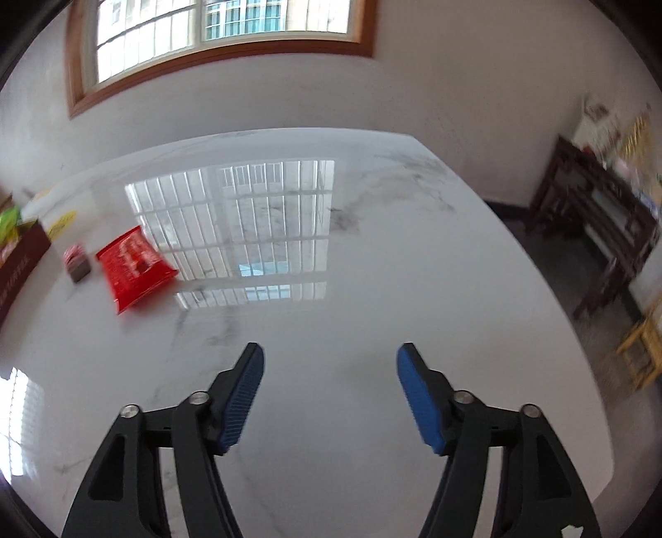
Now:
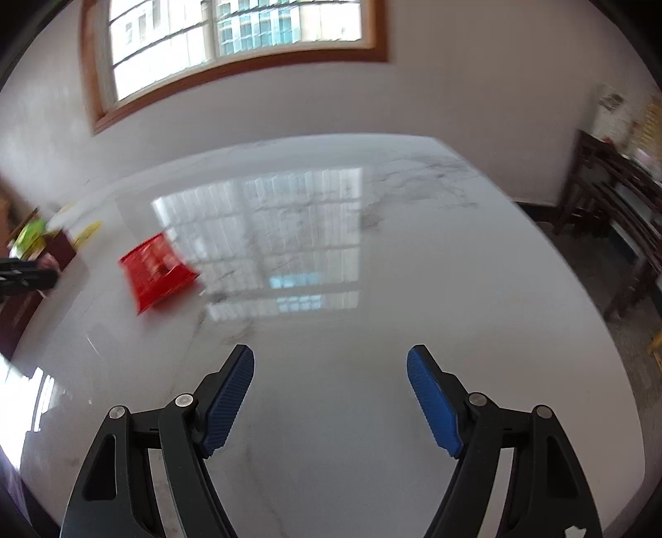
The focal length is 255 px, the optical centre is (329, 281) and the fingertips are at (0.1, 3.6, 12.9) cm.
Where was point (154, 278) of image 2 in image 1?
[134, 275]
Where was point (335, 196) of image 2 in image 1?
[309, 187]
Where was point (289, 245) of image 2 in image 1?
[261, 233]
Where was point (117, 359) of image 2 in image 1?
[98, 359]
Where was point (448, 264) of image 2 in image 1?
[424, 268]
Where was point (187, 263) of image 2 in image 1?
[163, 256]
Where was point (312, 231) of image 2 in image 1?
[285, 221]
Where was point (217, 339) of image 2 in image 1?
[200, 338]
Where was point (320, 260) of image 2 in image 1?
[292, 250]
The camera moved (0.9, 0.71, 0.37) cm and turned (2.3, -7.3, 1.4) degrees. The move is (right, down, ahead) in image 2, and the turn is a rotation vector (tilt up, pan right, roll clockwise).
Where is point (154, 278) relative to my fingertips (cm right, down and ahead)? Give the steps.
Match in image 1: (134, 275)
Lens distortion: too large to triangulate
Depth by eye ≈ 17.7 cm
Right of the camera ≈ -14.6 cm
Down from the camera ≈ -0.2 cm
Offset = (right, down, depth) - fingertips = (-14.6, -0.2, 17.7) - (0.1, 3.6, 12.9) = (-14.7, -3.8, 4.8) cm
Would the fingertips close on that exact spot? no
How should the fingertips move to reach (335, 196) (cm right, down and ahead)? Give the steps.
Match in image 1: (309, 187)
Lens distortion: too large to triangulate
Depth by eye ≈ 27.7 cm
Right of the camera ≈ 0.7 cm
Down from the camera ≈ -9.5 cm
Offset = (right, down, depth) - fingertips = (0.7, -9.5, 27.7) - (0.1, 3.6, 12.9) = (0.6, -13.1, 14.8) cm
Would the fingertips close on that exact spot? no
